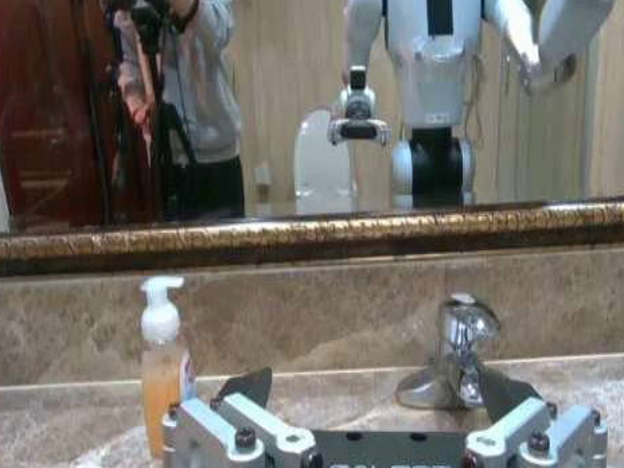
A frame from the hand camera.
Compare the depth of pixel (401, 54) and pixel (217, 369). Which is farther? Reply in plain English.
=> When pixel (401, 54) and pixel (217, 369) are compared by camera distance, the farther is pixel (401, 54).
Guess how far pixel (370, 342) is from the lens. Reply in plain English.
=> The distance from the camera to pixel (370, 342) comes out to 0.511 metres.
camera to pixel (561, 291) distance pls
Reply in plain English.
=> The camera sees pixel (561, 291) at a depth of 0.474 metres.
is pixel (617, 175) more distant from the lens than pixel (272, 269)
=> Yep
